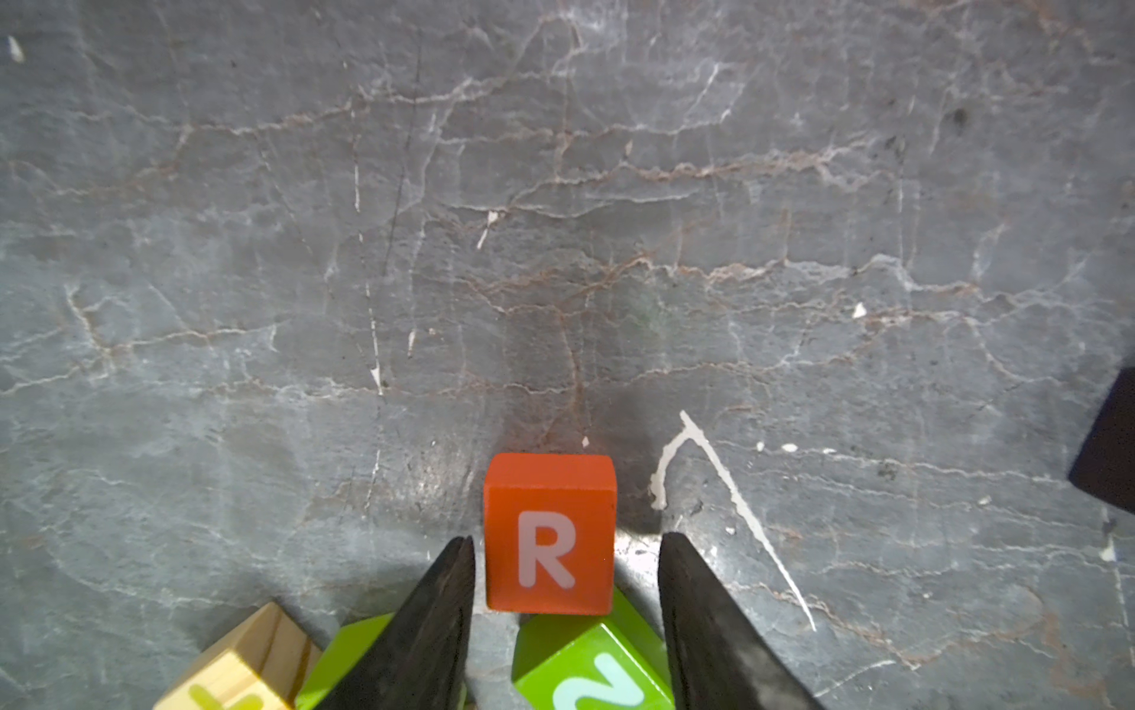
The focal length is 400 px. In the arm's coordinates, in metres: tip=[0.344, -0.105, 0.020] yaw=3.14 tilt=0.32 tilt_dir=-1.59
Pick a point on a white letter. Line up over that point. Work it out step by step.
White letter: at (534, 519)
Spot straight below the gripper: (567, 563)
Gap right in the picture ~ -0.008 m
Gap up in the picture ~ 0.016 m
Picture right, in the arm's axes = (cos(yaw), sin(yaw)) = (cos(3.14), sin(3.14)) = (-1.000, 0.002)
Picture up, in the arm's axes = (-sin(yaw), cos(yaw)) = (-0.002, -1.000)
Move = gap right * picture right + gap up * picture up = -0.008 * (-1.000, 0.002) + 0.016 * (-0.002, -1.000) = (0.008, -0.016) m
Target = tip + move = (0.344, -0.105) + (0.008, -0.016) = (0.352, -0.121) m
Length of the move = sqrt(0.008**2 + (-0.016)**2) = 0.018 m
Lined up before moving (within 0.02 m)? 0.018 < 0.02, so yes
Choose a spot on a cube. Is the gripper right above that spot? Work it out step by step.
Cube: at (577, 657)
Spot straight below the gripper: (567, 563)
Gap right in the picture ~ 0.002 m
Gap up in the picture ~ -0.018 m
Picture right, in the arm's axes = (cos(yaw), sin(yaw)) = (cos(3.14), sin(3.14)) = (-1.000, 0.002)
Picture up, in the arm's axes = (-sin(yaw), cos(yaw)) = (-0.002, -1.000)
Move = gap right * picture right + gap up * picture up = 0.002 * (-1.000, 0.002) + (-0.018) * (-0.002, -1.000) = (-0.002, 0.018) m
Target = tip + move = (0.344, -0.105) + (-0.002, 0.018) = (0.342, -0.087) m
Length of the move = sqrt((-0.002)**2 + 0.018**2) = 0.018 m
Lined up (within 0.02 m)? 0.018 < 0.02, so yes
